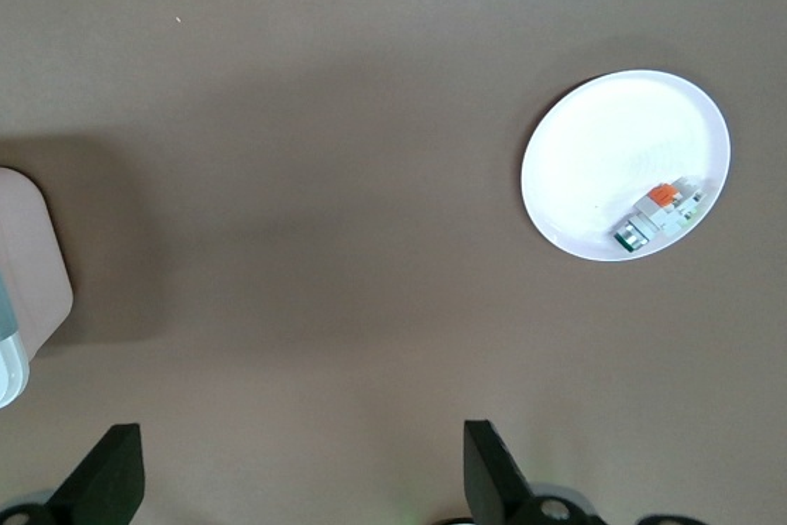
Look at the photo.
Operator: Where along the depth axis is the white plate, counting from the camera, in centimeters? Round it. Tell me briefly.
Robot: Looks like 51 centimetres.
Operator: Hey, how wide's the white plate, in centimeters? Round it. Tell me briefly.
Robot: That'd be about 19 centimetres.
